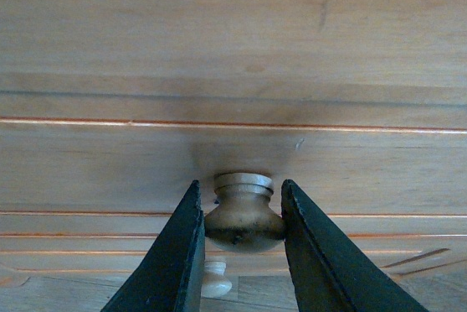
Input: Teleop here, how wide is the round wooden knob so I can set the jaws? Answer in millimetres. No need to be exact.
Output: 17 mm
